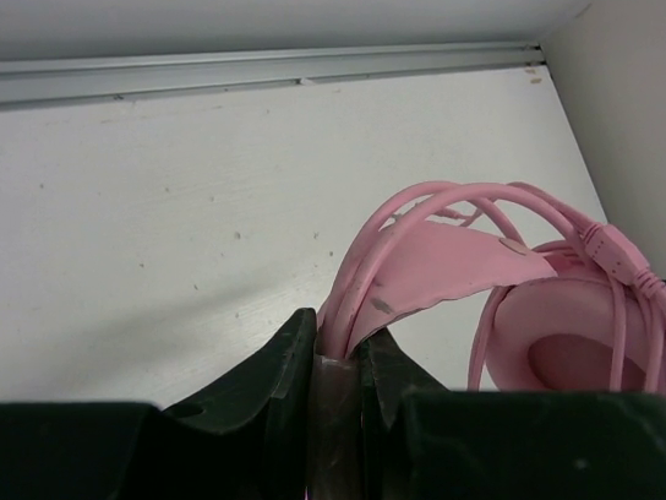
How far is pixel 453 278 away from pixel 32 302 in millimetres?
404

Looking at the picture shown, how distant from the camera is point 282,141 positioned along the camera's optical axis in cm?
56.0

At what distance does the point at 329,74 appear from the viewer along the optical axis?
2.051ft

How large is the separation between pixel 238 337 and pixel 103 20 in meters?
0.34

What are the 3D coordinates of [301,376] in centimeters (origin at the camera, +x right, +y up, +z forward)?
(-0.6, -2.6, 9.9)

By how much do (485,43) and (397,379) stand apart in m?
0.83

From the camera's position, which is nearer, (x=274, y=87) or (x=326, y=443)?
(x=326, y=443)

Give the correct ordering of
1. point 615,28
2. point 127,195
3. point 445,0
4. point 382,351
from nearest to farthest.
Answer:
point 382,351 < point 127,195 < point 445,0 < point 615,28

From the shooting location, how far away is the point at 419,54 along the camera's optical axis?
709mm

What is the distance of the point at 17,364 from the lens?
399mm

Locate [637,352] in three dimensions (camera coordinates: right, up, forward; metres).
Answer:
(0.124, -0.042, 0.187)

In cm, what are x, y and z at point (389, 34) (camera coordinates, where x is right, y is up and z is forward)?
(8.2, 30.6, 68.8)

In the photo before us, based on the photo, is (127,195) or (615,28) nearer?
(127,195)

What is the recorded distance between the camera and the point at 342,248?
0.56m

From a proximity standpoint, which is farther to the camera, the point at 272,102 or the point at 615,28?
the point at 615,28

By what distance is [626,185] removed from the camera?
82.5 centimetres

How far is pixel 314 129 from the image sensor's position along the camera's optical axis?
0.58 m

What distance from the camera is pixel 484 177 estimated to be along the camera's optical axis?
68.9 cm

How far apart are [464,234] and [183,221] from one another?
0.39 meters

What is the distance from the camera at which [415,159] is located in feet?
2.10

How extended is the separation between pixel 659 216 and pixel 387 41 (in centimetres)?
54.7

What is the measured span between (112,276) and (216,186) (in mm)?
137

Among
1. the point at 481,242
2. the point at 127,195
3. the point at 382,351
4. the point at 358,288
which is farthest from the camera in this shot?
the point at 127,195
